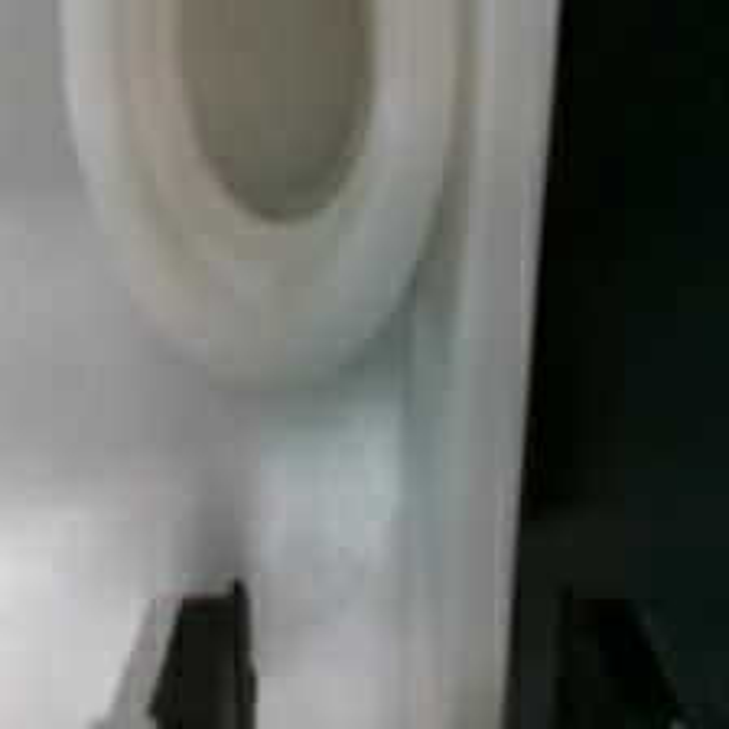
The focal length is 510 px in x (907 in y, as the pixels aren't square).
**please estimate depth for the surface at (379, 655)
A rough figure will do.**
10 centimeters

**How far off is the surface at (102, 665) from whoever took this picture? A rough figure will do.**
9 centimeters

**How far is the surface at (118, 408) from me, looking through this camera? A rough figure will do.**
8 centimeters

**For this image, determine the depth of the surface at (632, 493). A rough figure will do.**
10 centimeters

